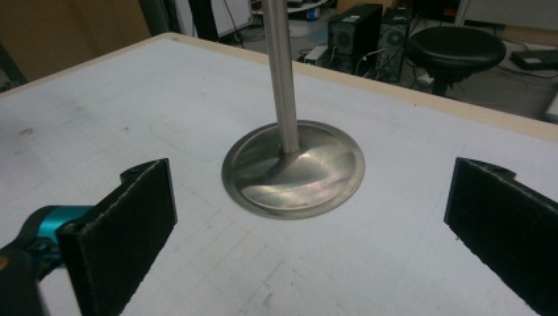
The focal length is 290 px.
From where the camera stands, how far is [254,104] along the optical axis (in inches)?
15.23

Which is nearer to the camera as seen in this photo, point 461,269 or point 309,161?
point 461,269

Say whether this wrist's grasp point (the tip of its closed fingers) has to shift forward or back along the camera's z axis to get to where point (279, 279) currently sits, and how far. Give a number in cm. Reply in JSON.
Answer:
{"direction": "forward", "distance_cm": 8.8}

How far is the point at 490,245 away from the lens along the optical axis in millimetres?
73

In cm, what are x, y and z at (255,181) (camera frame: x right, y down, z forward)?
(-2.1, 2.1, 27.0)

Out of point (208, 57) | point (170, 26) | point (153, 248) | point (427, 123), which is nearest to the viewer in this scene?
point (153, 248)

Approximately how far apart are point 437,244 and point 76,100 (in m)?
0.541

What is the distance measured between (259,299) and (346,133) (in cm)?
20.3

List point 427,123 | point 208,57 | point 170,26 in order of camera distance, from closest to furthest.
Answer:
point 427,123
point 208,57
point 170,26

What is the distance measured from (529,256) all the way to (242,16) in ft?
9.028

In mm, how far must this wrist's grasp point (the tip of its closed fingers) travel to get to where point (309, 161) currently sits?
169

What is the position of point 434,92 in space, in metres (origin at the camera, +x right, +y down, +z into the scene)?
(0.622, -0.260, 1.127)

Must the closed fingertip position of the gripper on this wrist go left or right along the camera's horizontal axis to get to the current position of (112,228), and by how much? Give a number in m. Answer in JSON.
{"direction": "left", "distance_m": 0.046}

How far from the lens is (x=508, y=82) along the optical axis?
161.9cm

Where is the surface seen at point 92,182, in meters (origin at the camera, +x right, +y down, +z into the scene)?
(-0.202, 0.026, 0.309)

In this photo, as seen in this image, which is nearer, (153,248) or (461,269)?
(153,248)

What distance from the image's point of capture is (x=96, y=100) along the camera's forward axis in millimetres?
459

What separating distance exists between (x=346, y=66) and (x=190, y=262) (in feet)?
5.518

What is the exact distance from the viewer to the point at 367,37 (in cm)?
167.0

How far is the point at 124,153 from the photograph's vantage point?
343 millimetres

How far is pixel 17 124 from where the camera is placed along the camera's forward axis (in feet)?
1.408

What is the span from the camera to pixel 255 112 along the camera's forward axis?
1.217 ft

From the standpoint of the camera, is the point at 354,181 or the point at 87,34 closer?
the point at 354,181

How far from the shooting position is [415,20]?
2.481 metres

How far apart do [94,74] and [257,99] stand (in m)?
0.368

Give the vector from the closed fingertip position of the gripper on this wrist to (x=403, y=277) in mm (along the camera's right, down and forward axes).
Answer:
(77, 74, 84)

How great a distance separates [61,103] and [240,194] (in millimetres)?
402
